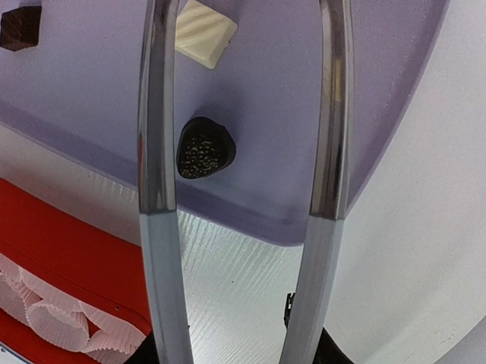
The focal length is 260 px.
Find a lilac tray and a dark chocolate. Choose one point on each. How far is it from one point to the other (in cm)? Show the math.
Lilac tray: at (70, 89), depth: about 12.6 cm
Dark chocolate: at (206, 151), depth: about 12.3 cm
Offset across the image: about 9.4 cm
Depth offset = 12.6 - 12.3 = 0.3 cm
Straight-line distance = sqrt(offset across the image^2 + depth offset^2) = sqrt(9.4^2 + 0.3^2) = 9.4 cm
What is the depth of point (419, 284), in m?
0.180
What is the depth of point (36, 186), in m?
0.152
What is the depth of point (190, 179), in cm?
14.6
